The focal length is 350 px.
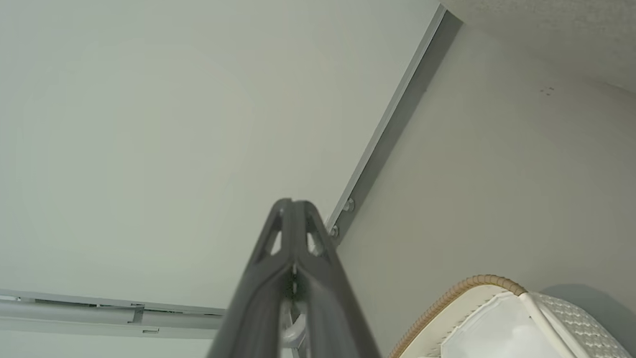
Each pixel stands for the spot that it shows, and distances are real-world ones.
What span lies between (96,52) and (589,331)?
2.464 feet

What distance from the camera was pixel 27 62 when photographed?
0.519 m

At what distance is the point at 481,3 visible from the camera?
317 millimetres

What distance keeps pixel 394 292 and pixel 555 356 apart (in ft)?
1.181

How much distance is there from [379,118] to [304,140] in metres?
0.167

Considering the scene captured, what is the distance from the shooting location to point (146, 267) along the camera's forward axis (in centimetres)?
83.1

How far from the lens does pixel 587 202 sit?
47.1cm

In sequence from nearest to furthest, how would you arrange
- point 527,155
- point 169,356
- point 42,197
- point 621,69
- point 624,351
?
point 621,69 → point 624,351 → point 527,155 → point 42,197 → point 169,356

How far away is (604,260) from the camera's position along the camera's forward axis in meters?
0.440

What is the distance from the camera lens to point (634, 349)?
0.391m

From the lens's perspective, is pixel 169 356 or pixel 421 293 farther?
pixel 169 356

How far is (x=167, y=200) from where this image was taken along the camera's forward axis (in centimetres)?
74.9

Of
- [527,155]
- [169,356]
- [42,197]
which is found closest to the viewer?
[527,155]

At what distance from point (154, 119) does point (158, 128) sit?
0.75 inches

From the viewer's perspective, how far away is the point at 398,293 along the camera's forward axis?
29.18 inches

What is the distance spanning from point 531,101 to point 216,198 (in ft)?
2.013

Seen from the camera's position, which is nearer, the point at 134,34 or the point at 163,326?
the point at 134,34

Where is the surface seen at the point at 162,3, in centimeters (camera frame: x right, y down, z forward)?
(-25.5, -28.9, 55.7)

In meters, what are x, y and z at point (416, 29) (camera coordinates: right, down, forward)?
(0.186, -0.284, 0.695)

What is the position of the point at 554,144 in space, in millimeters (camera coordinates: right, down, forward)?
(328, -48, 524)

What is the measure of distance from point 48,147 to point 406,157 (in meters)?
0.720

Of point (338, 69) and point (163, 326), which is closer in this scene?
point (338, 69)

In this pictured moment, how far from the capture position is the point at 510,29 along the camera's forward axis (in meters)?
0.330
